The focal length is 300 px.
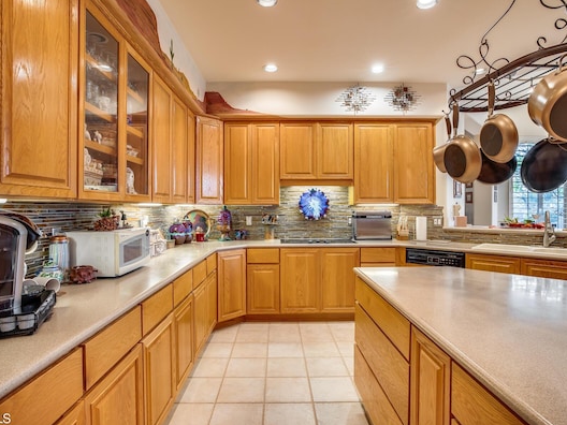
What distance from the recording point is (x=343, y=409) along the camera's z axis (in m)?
1.92

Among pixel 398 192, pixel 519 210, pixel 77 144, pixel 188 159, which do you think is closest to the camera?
pixel 77 144

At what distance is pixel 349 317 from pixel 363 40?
292cm

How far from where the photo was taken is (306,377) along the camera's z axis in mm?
2282

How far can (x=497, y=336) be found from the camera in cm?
92

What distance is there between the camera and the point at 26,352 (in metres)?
0.81

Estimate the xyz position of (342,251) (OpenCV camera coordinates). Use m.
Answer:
(0.66, 0.45, 3.40)

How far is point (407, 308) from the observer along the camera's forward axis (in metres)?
1.19

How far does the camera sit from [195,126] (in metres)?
3.24

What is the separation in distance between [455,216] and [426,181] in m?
0.63

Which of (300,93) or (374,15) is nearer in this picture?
(374,15)

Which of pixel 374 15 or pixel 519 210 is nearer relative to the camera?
pixel 374 15

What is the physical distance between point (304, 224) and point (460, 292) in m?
2.57

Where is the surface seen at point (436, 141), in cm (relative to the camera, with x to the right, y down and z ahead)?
(192, -90, 375)

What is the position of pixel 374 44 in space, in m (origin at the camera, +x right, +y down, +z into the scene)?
(0.88, -1.63, 2.87)

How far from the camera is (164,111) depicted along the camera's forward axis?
2.38 metres

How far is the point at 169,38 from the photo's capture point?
253 centimetres

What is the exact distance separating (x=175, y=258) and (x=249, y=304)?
4.23 feet

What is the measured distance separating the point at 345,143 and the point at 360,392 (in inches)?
105

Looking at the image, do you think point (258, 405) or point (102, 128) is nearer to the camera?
point (102, 128)

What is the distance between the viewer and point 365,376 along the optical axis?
1.78m

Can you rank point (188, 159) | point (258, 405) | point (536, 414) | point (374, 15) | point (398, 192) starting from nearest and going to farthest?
point (536, 414)
point (258, 405)
point (374, 15)
point (188, 159)
point (398, 192)

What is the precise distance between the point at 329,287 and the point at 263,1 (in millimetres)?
2793
